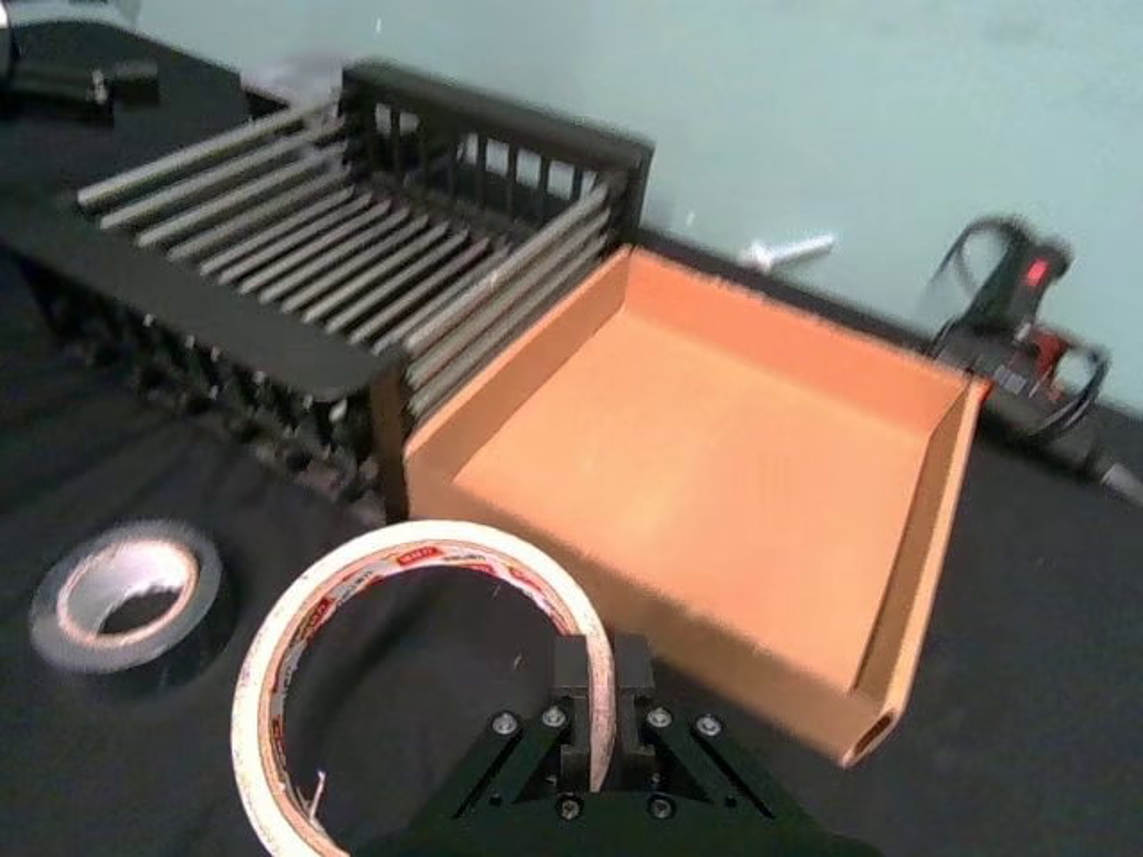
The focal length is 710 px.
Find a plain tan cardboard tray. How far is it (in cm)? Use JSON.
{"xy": [740, 468], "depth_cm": 34.3}
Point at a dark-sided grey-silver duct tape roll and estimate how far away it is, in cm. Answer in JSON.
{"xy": [152, 570], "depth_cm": 26.5}
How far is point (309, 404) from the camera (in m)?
0.328
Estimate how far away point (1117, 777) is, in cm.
25.0
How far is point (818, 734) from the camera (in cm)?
24.5
